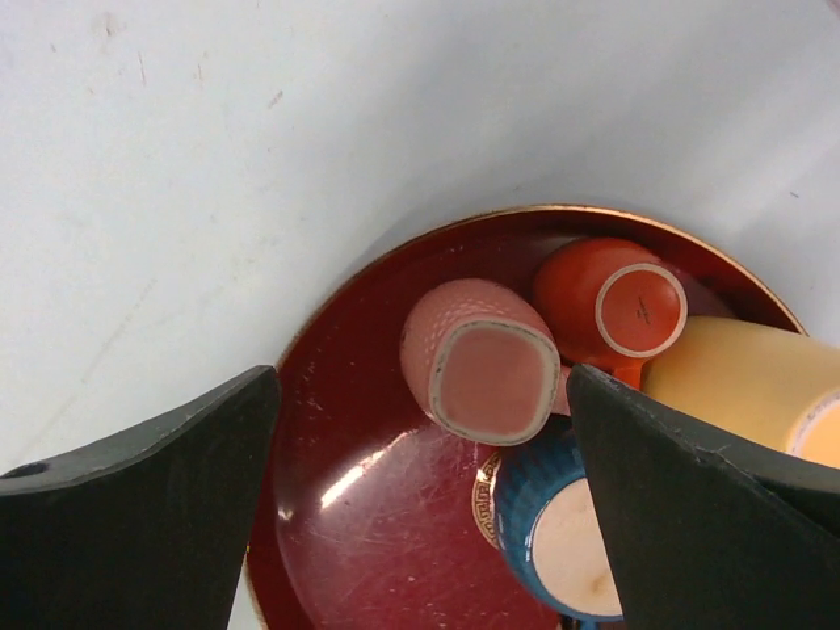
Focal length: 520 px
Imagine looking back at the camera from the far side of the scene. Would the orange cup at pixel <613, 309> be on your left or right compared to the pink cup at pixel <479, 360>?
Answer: left
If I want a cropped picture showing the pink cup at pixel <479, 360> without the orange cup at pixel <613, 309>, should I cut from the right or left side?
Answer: right
